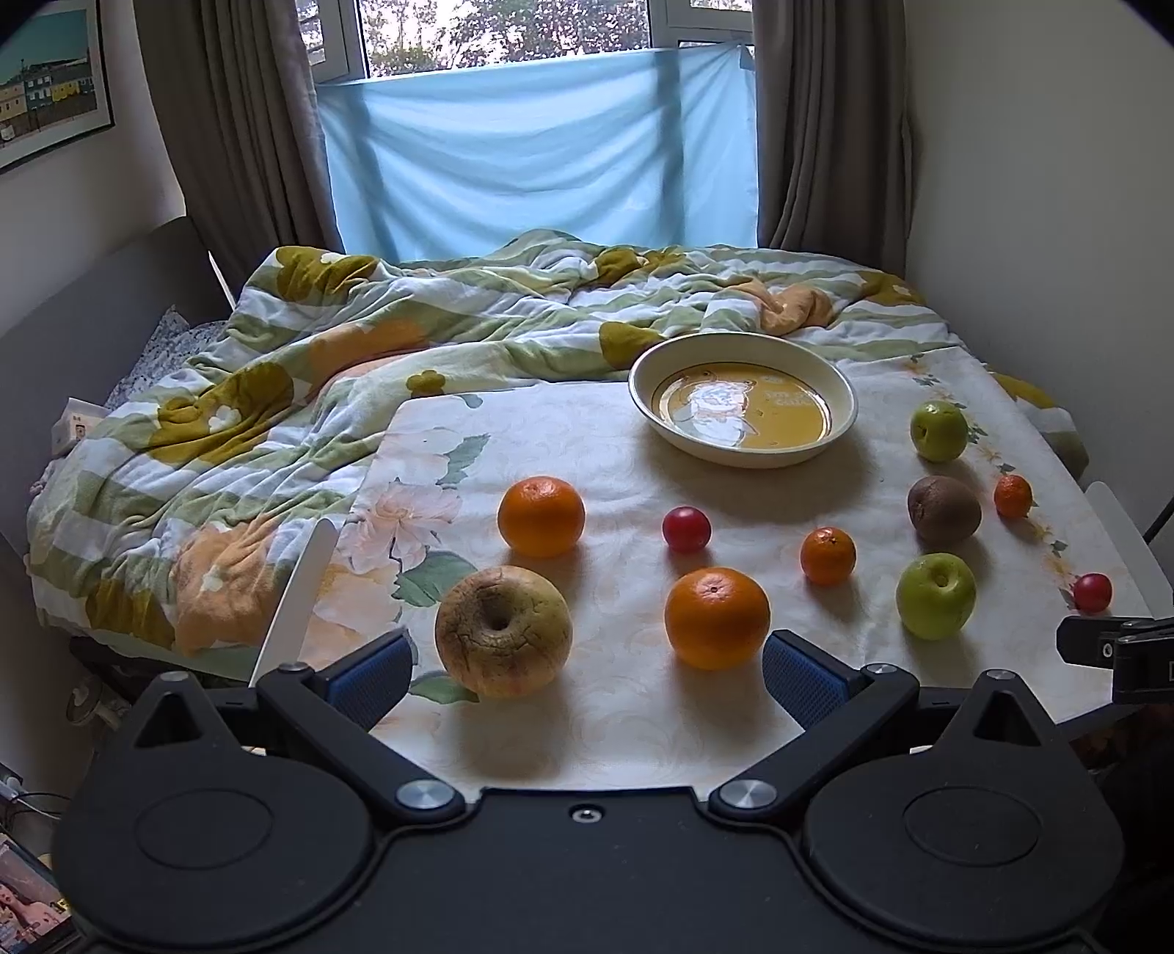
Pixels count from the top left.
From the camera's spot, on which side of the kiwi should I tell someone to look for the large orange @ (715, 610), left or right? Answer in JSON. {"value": "left"}
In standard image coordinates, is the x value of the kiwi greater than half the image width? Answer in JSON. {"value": "yes"}
